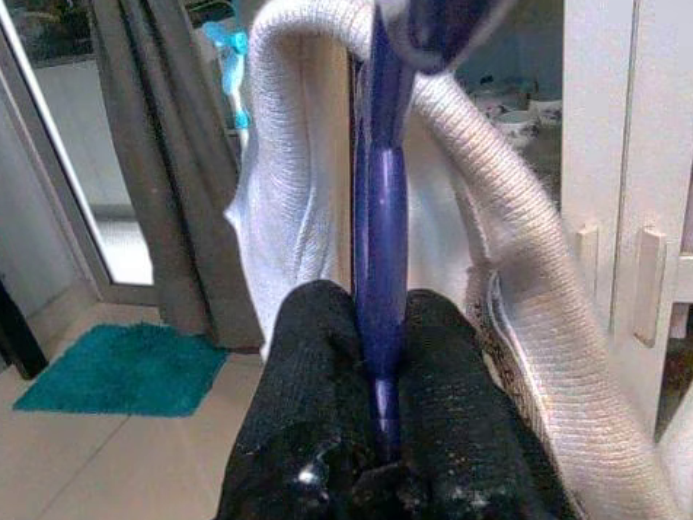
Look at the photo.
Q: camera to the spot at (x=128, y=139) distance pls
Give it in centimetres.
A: About 106.1 centimetres.
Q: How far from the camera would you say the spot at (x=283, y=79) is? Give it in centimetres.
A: Approximately 9.8 centimetres.
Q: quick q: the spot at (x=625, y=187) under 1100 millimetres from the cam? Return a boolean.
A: True
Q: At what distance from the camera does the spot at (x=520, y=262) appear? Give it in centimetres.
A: The depth is 8.7 centimetres.
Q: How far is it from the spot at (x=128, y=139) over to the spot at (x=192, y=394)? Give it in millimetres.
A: Around 546 millimetres.
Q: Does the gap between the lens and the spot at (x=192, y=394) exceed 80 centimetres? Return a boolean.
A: True
